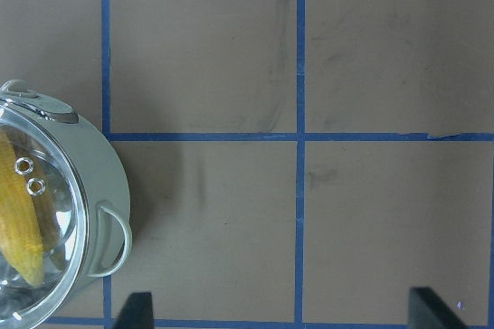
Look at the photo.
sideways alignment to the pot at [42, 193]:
24 cm to the left.
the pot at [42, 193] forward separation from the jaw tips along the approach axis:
31 cm.
